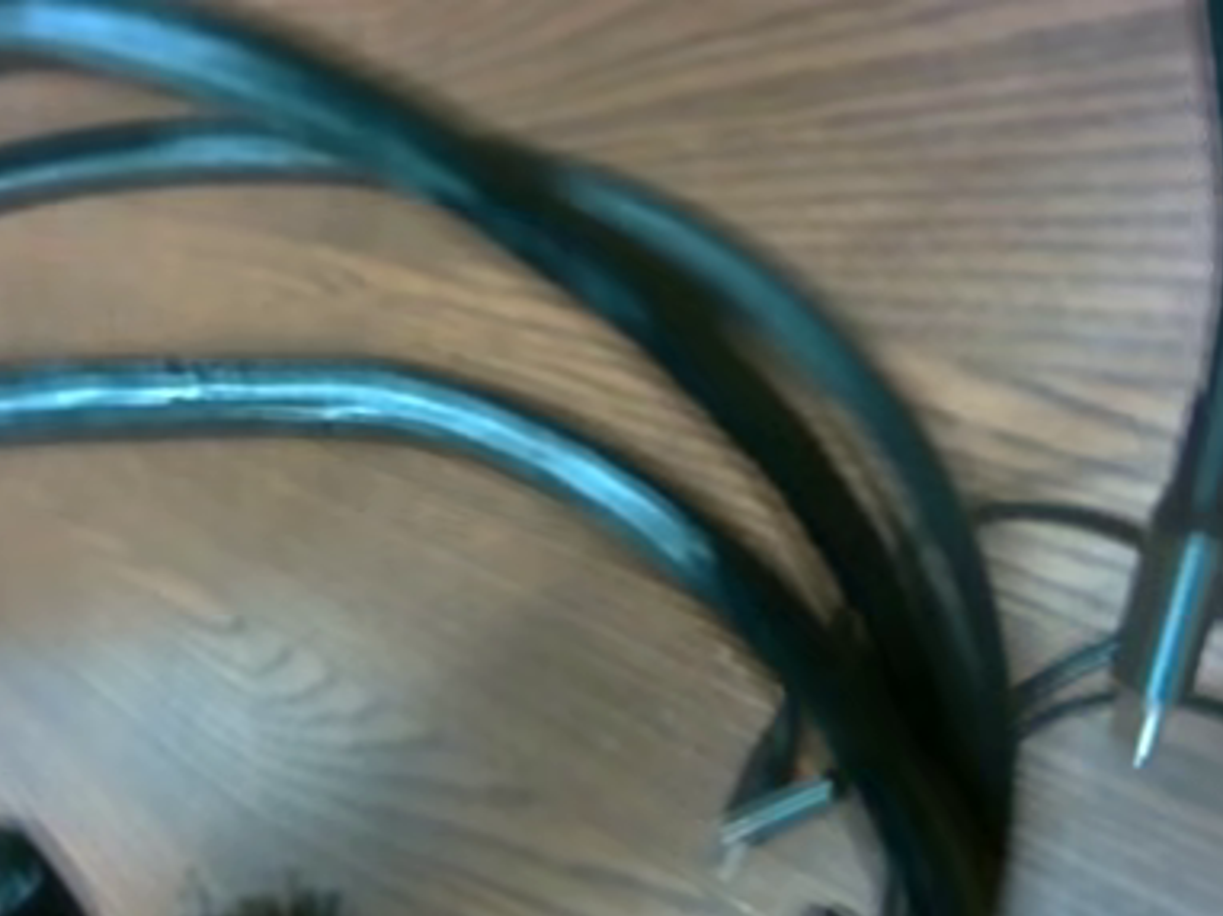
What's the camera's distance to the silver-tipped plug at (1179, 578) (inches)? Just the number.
8.9
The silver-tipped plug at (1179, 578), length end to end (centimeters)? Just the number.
4.9
